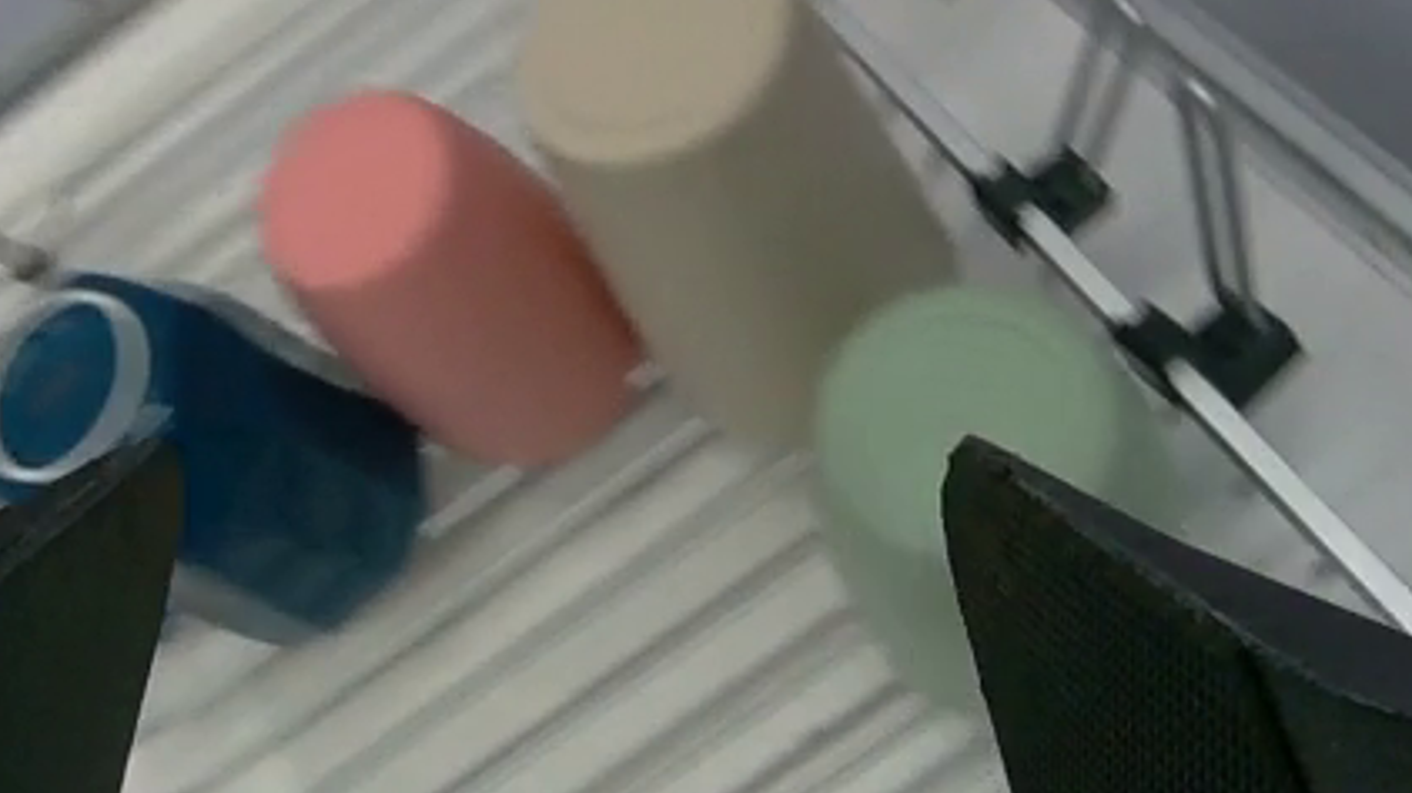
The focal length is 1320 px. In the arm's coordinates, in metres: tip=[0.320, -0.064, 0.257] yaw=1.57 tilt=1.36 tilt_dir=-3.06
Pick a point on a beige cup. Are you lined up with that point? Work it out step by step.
Beige cup: at (724, 168)
Where the gripper would land if lowered straight down: (921, 734)
Gap right in the image ~ -0.001 m
Gap up in the image ~ 0.086 m
Image right, in the arm's axes = (cos(yaw), sin(yaw)) = (cos(1.57), sin(1.57)) = (0.001, 1.000)
Image up, in the arm's axes = (-sin(yaw), cos(yaw)) = (-1.000, 0.001)
Move = gap right * image right + gap up * image up = -0.001 * (0.001, 1.000) + 0.086 * (-1.000, 0.001) = (-0.086, -0.001) m
Target = tip + move = (0.320, -0.064) + (-0.086, -0.001) = (0.234, -0.065) m
Length of the move = sqrt((-0.086)**2 + (-0.001)**2) = 0.086 m
Lined up (within 0.02 m)? 0.086 >= 0.02, so no
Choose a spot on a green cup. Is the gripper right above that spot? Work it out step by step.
Green cup: at (935, 373)
Where the gripper would land if lowered straight down: (921, 734)
Gap right in the image ~ 0.032 m
Gap up in the image ~ 0.039 m
Image right, in the arm's axes = (cos(yaw), sin(yaw)) = (cos(1.57), sin(1.57)) = (0.001, 1.000)
Image up, in the arm's axes = (-sin(yaw), cos(yaw)) = (-1.000, 0.001)
Move = gap right * image right + gap up * image up = 0.032 * (0.001, 1.000) + 0.039 * (-1.000, 0.001) = (-0.039, 0.032) m
Target = tip + move = (0.320, -0.064) + (-0.039, 0.032) = (0.281, -0.032) m
Length of the move = sqrt((-0.039)**2 + 0.032**2) = 0.050 m
Lined up (within 0.02 m)? 0.050 >= 0.02, so no
